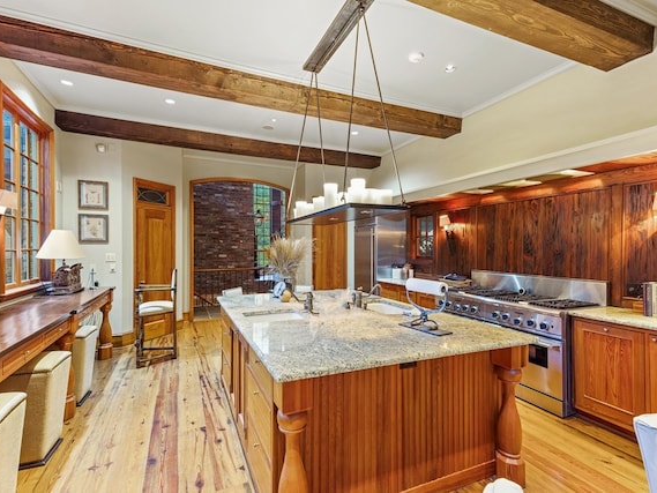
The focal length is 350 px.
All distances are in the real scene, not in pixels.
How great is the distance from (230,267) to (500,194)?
725 centimetres

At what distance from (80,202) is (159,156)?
4.42 feet

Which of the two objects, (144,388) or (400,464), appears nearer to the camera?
(400,464)

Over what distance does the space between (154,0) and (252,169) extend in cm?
457

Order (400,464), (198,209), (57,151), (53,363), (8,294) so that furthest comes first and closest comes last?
(198,209)
(57,151)
(8,294)
(53,363)
(400,464)

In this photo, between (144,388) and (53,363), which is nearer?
(53,363)

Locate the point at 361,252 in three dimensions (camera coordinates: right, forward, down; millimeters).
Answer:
(617, 6368, 104)

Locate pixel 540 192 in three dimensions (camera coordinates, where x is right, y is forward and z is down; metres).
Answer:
(2.22, 3.61, -0.57)

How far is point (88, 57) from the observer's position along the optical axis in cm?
278

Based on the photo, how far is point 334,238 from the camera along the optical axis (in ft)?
21.6

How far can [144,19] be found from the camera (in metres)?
2.57

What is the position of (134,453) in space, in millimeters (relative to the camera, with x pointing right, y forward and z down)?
(-1342, 2446, 1431)

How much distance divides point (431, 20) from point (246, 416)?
3022 millimetres

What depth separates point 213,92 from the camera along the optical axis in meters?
3.25

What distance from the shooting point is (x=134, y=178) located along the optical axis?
5.17 metres

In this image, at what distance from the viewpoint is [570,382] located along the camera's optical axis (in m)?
2.86

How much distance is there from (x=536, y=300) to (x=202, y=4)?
367 centimetres

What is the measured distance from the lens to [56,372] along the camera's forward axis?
7.86 feet

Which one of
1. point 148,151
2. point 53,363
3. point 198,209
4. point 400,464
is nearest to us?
point 400,464

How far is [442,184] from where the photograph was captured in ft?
14.6

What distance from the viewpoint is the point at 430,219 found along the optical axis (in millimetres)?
5311

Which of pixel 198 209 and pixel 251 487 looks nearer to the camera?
pixel 251 487

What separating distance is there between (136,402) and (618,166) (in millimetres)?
4652
